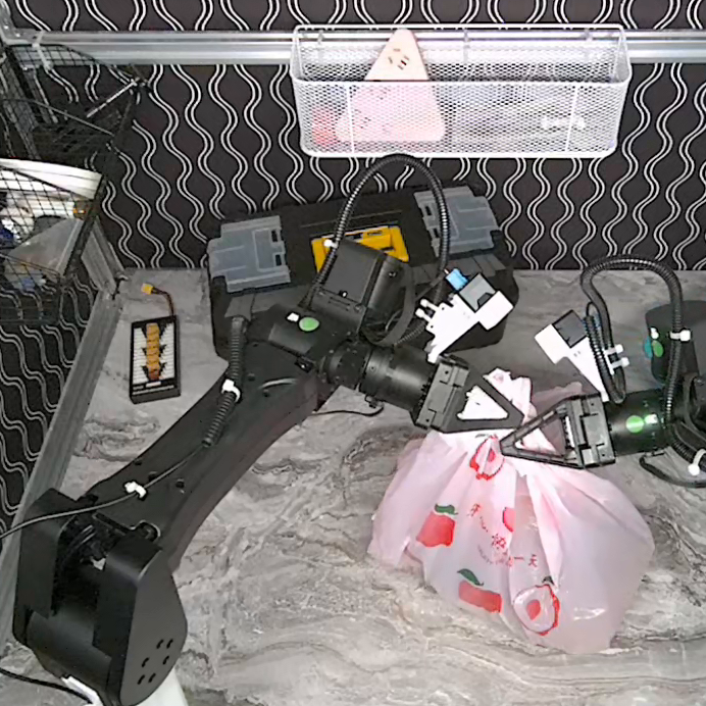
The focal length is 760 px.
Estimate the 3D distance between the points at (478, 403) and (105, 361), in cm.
67.3
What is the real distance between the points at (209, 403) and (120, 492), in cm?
9.0
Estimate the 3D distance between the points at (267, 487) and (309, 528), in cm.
8.3
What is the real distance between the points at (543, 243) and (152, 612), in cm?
90.6
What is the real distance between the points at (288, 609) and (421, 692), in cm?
18.2
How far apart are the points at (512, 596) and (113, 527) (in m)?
0.45
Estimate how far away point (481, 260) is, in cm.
100.4
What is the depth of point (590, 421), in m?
0.67
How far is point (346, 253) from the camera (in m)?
0.66
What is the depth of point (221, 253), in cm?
101.9
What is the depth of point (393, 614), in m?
0.89
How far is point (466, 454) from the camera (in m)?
0.72
